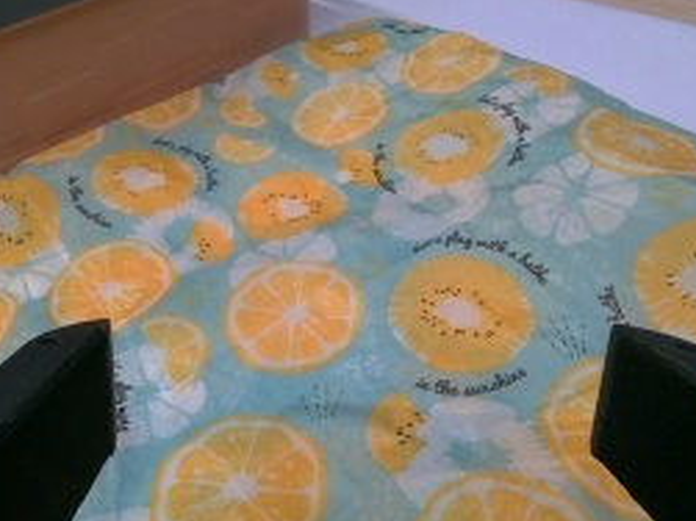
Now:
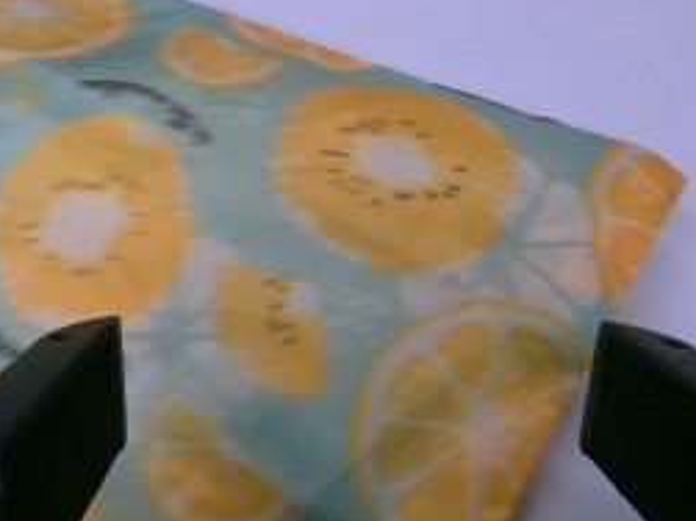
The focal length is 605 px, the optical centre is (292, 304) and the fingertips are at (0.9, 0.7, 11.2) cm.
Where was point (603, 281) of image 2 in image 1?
out of view
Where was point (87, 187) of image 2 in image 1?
out of view
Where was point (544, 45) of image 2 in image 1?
out of view
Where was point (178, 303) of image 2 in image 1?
out of view
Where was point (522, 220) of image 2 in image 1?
out of view
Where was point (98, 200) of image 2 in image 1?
out of view
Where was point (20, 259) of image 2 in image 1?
[663, 294]
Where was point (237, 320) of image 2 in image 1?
out of view
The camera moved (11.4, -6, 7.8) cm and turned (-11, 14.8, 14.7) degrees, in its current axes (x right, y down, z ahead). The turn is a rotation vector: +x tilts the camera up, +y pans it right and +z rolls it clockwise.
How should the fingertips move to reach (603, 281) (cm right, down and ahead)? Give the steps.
Match in image 1: out of view, so can't triangulate
Depth by eye ≈ 12.4 cm
Right of the camera = (x - centre x) × depth / focal length = (603 - 292) × 12.4 / 605 = 6.4 cm
Down from the camera = (y - centre y) × depth / focal length = (281 - 304) × 12.4 / 605 = -0.5 cm
From the fingertips = (right, down, depth) - fingertips = (6.4, -0.5, 12.4) - (0.9, 0.7, 11.2) = (5.5, -1.2, 1.2) cm
Would the fingertips close on that exact spot? no
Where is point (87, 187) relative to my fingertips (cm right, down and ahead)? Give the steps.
Match in image 1: out of view, so can't triangulate
Depth by eye ≈ 14.3 cm
Right of the camera = (x - centre x) × depth / focal length = (87 - 292) × 14.3 / 605 = -4.8 cm
Down from the camera = (y - centre y) × depth / focal length = (187 - 304) × 14.3 / 605 = -2.8 cm
From the fingertips = (right, down, depth) - fingertips = (-4.8, -2.8, 14.3) - (0.9, 0.7, 11.2) = (-5.7, -3.5, 3.1) cm
Would the fingertips close on that exact spot? no
